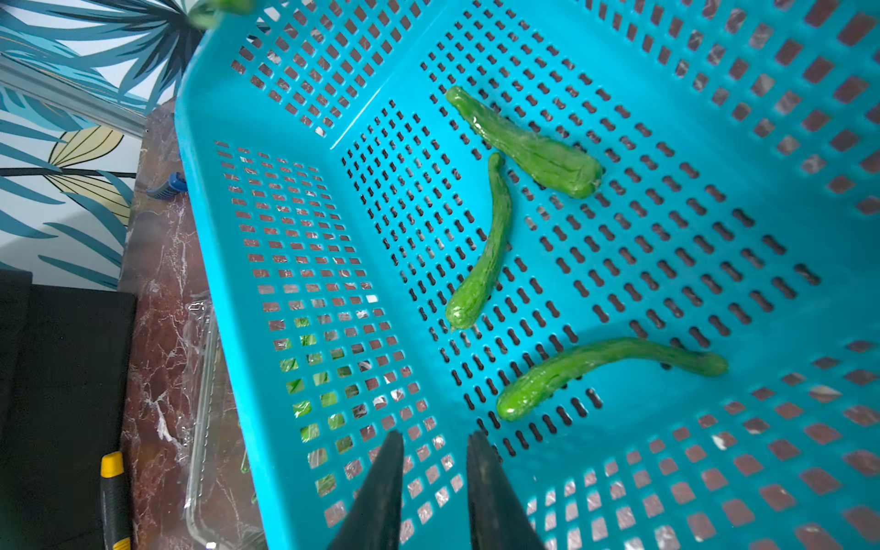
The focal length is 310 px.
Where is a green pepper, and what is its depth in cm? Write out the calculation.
Pixel: (560, 167)
Edges: (461, 115), (598, 187)
Span in pixels = sqrt((598 - 461)^2 + (187 - 115)^2) = 155 px
Real span: about 8.9 cm
Depth = focal length * real span / span in pixels = 310 * 8.9 / 155 = 17.8 cm
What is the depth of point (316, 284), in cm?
19.6
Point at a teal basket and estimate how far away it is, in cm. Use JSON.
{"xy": [719, 249], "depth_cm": 14.4}
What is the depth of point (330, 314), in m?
0.189
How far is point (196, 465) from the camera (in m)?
0.327
